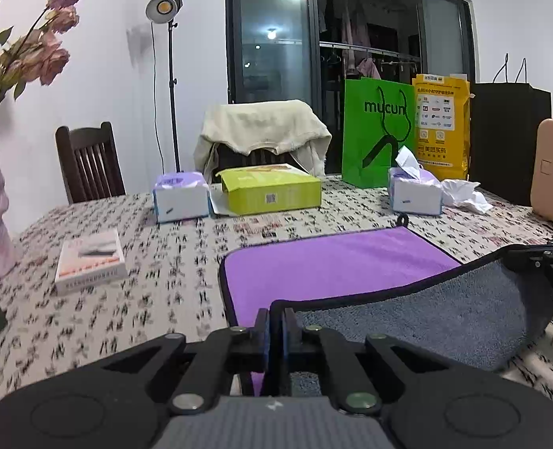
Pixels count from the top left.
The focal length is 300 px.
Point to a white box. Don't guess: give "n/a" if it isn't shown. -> <91, 262>
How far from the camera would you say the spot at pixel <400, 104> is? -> 649 mm
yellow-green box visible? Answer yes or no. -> Yes
